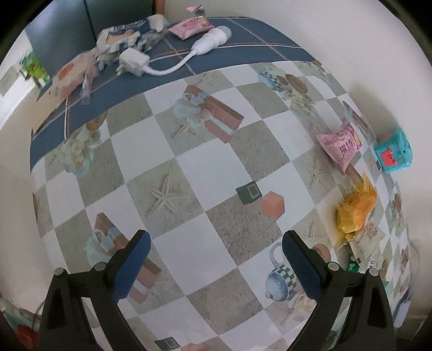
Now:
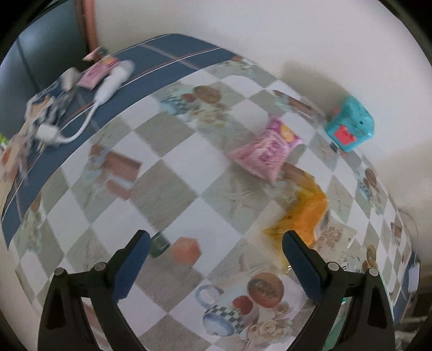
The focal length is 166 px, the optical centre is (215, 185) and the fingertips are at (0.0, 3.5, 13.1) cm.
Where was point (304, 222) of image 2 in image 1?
[360, 208]
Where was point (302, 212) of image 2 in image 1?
[359, 201]
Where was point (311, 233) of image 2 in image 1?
[365, 217]
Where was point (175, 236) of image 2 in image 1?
[267, 189]
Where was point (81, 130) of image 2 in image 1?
[174, 69]
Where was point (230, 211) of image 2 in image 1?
[310, 182]
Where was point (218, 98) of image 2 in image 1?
[304, 90]
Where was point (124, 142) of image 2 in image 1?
[224, 93]
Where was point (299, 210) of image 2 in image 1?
[357, 198]
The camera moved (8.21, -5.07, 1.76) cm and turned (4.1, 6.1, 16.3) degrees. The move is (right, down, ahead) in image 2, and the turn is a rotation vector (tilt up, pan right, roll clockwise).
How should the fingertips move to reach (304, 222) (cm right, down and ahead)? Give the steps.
In image 1: (360, 208)
Lens distortion: too large to triangulate
Depth ≈ 14.7 cm
Right of the camera ≈ 9.0 cm
Down from the camera ≈ 3.7 cm
Offset = (right, down, depth) - fingertips = (9.0, 3.7, 14.7) - (0.0, 3.5, 13.1) = (9.0, 0.2, 1.6) cm
Between the fingers? no
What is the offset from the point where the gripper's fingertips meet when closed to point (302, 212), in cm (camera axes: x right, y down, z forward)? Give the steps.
In image 1: (359, 201)
Lens distortion: too large to triangulate
Depth ≈ 15.5 cm
Right of the camera ≈ 9.2 cm
Down from the camera ≈ 2.9 cm
Offset = (right, down, depth) - fingertips = (9.2, 2.9, 15.5) - (0.0, 3.5, 13.1) = (9.2, -0.6, 2.4) cm
Between the fingers? no
